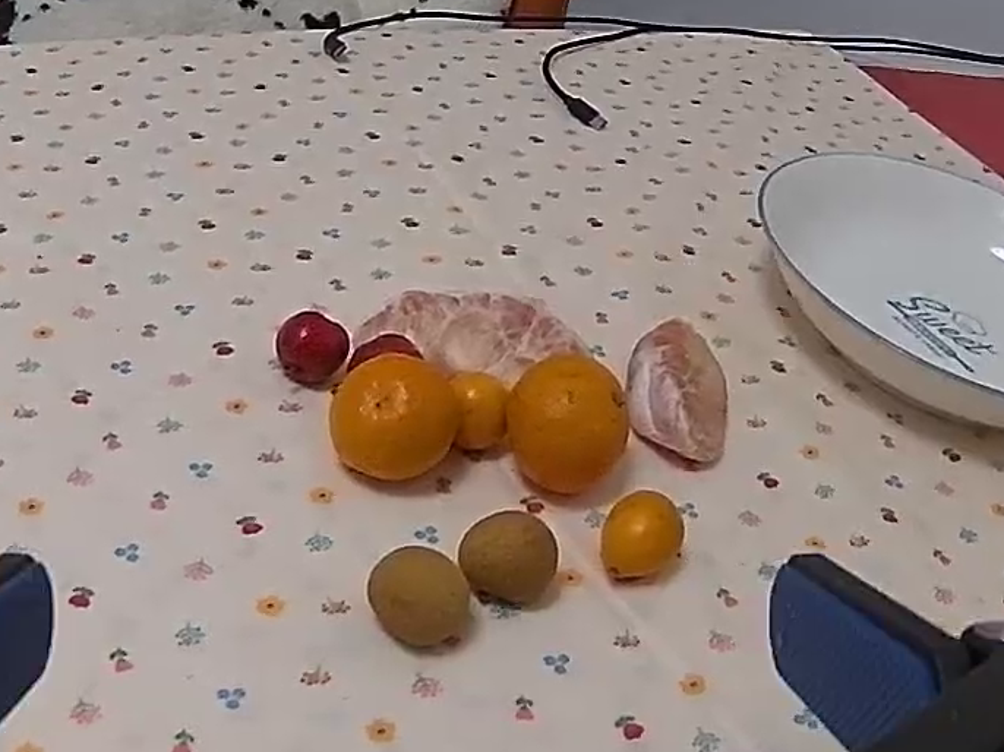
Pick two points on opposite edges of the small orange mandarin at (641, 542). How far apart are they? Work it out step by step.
True size ≈ 2.7 cm
Edges: (641, 490), (641, 581)
Size in the image = 581 − 490 = 91 px
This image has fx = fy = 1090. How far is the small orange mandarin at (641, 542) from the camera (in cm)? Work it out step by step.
Distance from the camera = focal length × true size / size in the image = 1090 × 2.7 / 91 = 32.3 cm
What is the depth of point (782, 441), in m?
0.379
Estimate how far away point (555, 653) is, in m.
0.289
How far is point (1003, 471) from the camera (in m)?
0.379
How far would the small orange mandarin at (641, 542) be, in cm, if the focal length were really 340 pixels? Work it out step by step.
Distance from the camera = focal length × true size / size in the image = 340 × 2.7 / 91 = 10.1 cm
